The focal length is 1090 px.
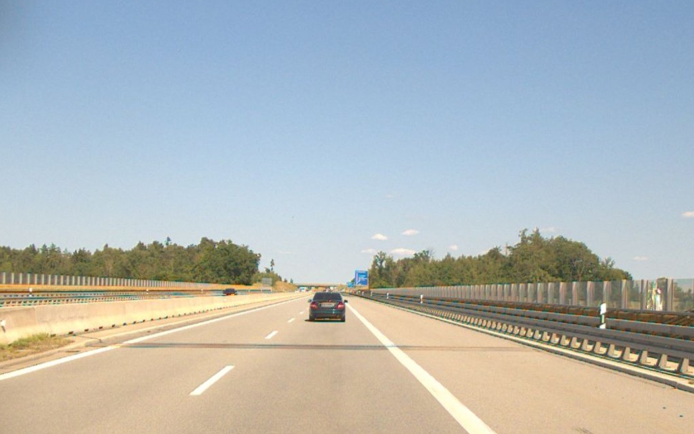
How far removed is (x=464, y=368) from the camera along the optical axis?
21.3 meters

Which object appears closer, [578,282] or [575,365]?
[575,365]

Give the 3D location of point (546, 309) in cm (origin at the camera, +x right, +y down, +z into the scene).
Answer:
(717, 316, 3885)

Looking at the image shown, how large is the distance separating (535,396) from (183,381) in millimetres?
6078

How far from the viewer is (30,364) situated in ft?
72.5

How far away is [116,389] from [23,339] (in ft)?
33.6

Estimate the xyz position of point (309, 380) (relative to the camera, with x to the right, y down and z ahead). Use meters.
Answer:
(-0.63, 2.64, 18.35)

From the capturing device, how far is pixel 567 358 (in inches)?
985

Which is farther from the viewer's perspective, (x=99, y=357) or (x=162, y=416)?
(x=99, y=357)

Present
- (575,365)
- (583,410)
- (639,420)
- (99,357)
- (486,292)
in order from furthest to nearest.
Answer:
(486,292)
(99,357)
(575,365)
(583,410)
(639,420)

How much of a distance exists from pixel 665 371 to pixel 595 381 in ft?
6.83

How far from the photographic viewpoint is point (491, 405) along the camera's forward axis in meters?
14.6

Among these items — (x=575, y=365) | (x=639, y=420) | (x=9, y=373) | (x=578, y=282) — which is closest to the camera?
(x=639, y=420)

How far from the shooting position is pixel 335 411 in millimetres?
13836

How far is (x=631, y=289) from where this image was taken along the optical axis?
29006 millimetres

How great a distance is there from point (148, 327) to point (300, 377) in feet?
66.2

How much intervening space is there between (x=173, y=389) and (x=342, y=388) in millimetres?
2619

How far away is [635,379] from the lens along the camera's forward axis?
62.5 feet

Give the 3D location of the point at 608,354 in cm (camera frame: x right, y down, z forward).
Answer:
(604, 302, 2487)

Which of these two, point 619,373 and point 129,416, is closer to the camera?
point 129,416

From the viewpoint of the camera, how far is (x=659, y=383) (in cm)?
1825

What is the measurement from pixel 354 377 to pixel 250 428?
280 inches

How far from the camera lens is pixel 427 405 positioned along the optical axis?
1458cm
